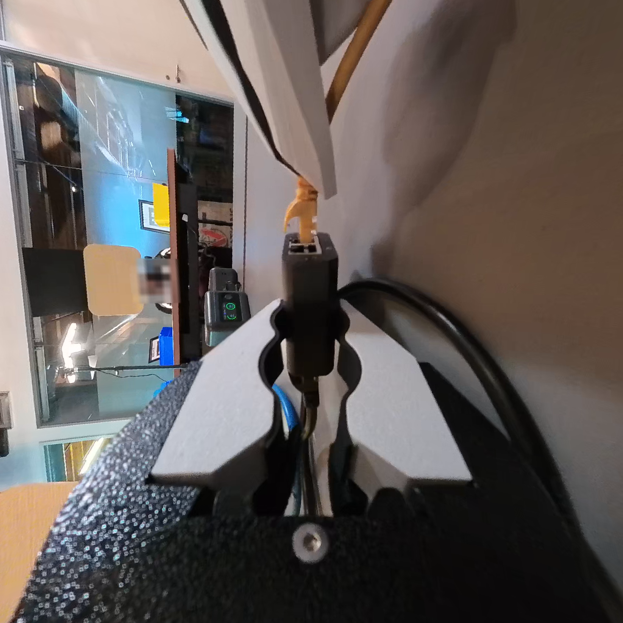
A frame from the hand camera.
pixel x=425, y=382 distance to camera = 3.3 inches.
the switch at x=309, y=281 distance from viewpoint = 4.4 inches.
pixel x=438, y=238 distance from viewpoint = 4.0 inches.
depth to pixel x=190, y=130 = 143.8 inches.
pixel x=62, y=21 camera distance = 122.3 inches.
camera range to pixel x=431, y=379 = 3.4 inches.
depth at pixel x=564, y=87 = 2.7 inches.
